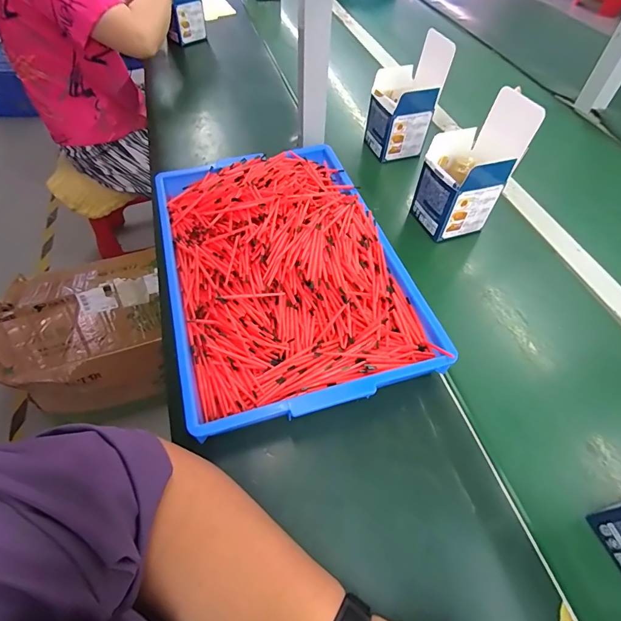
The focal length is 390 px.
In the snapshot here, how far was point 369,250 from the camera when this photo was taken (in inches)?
19.69

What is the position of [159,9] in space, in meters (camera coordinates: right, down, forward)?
(-0.322, -0.643, 0.780)

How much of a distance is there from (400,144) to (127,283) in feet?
2.121

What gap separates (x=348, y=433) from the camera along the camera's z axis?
0.414m

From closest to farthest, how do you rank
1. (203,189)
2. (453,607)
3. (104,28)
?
1. (453,607)
2. (203,189)
3. (104,28)

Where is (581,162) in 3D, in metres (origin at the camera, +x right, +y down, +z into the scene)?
(0.531, -0.291, 0.775)

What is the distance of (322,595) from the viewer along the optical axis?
11.06 inches

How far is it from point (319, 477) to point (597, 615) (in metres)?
0.260

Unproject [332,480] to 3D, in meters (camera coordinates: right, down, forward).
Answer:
(0.021, 0.168, 0.391)

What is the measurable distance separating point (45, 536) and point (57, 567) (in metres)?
0.016

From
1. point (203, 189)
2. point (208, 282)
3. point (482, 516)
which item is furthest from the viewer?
point (203, 189)

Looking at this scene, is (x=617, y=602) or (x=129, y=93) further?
(x=129, y=93)

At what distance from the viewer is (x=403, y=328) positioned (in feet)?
1.483

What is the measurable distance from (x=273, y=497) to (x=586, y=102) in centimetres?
94.1

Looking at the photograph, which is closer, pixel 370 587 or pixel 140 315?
pixel 370 587

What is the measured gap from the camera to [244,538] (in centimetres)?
29.7

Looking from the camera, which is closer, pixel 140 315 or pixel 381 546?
pixel 381 546

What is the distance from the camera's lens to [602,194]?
2.412 ft

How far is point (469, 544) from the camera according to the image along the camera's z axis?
35.9 centimetres

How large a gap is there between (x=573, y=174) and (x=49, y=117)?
1.282 m

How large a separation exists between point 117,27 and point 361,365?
2.707 feet

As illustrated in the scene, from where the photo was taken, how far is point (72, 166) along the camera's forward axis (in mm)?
1055

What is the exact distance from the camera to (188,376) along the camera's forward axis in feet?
1.314
